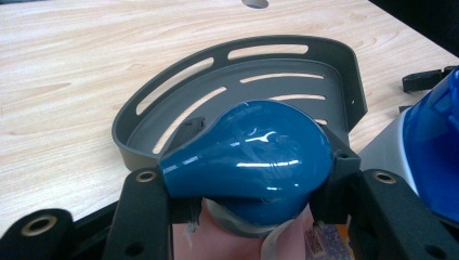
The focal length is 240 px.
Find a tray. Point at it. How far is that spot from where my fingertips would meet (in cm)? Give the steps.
Where the fingertips would meet: at (250, 143), depth ≈ 11.2 cm
Tray: at (296, 69), depth ≈ 31.8 cm
Forward = object depth - fingertip depth = 31.8 - 11.2 = 20.6 cm
Right of the fingertips ≈ 8.1 cm
Down from the fingertips ≈ -8.8 cm
Distance = sqrt(forward^2 + right^2 + down^2) = sqrt(20.6^2 + 8.1^2 + (-8.8)^2) = 23.8 cm
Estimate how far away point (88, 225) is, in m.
0.064
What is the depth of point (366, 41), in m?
0.391
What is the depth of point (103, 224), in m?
0.067
